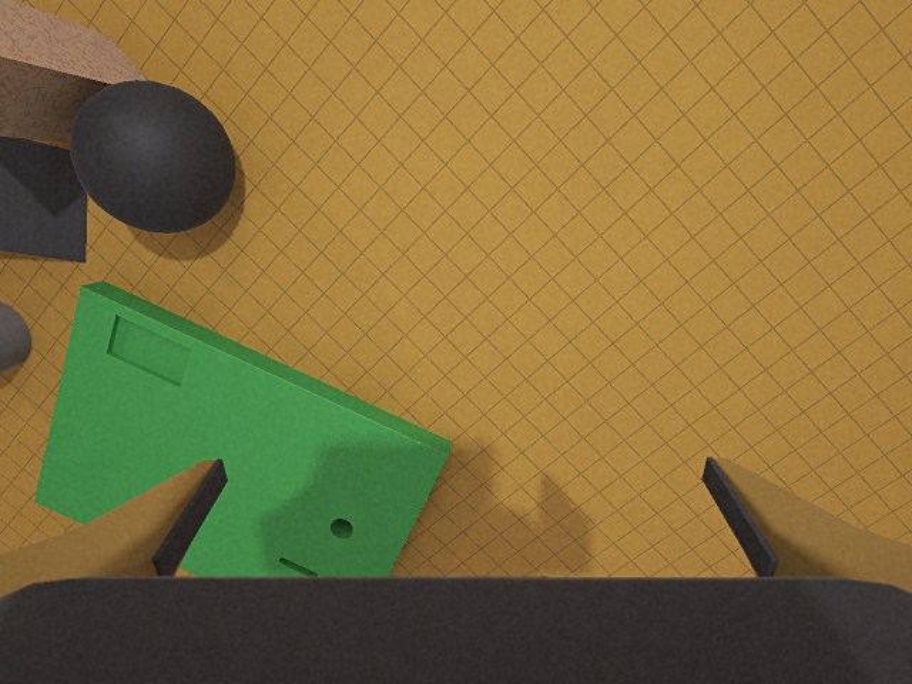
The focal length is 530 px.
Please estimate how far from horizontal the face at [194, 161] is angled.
60 degrees

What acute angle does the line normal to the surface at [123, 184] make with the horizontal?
68 degrees

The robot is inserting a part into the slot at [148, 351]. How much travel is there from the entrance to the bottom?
0.4 centimetres

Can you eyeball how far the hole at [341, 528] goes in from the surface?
1.3 centimetres

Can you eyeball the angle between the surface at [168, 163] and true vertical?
50 degrees

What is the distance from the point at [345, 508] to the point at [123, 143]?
21.2 centimetres

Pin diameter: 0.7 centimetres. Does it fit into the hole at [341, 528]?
yes

